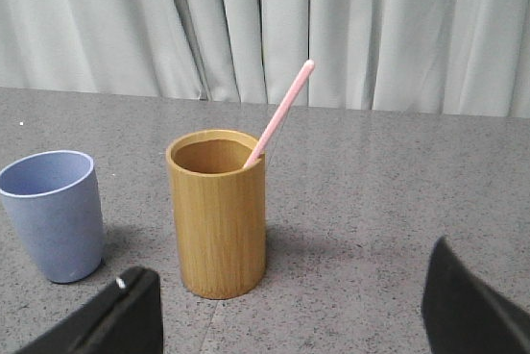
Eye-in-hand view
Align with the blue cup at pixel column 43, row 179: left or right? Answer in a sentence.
In the photo, the blue cup at pixel column 43, row 179 is found to the left of the gripper.

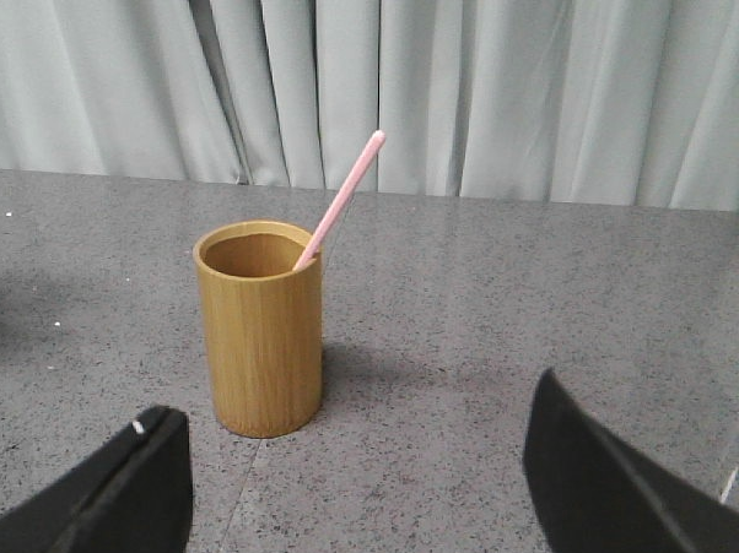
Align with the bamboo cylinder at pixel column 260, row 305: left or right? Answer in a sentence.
In the photo, the bamboo cylinder at pixel column 260, row 305 is found to the left of the gripper.

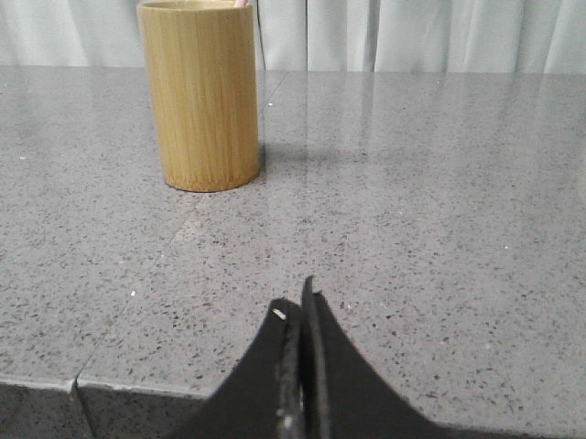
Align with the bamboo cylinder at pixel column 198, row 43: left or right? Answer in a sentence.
In the photo, the bamboo cylinder at pixel column 198, row 43 is found to the left of the gripper.

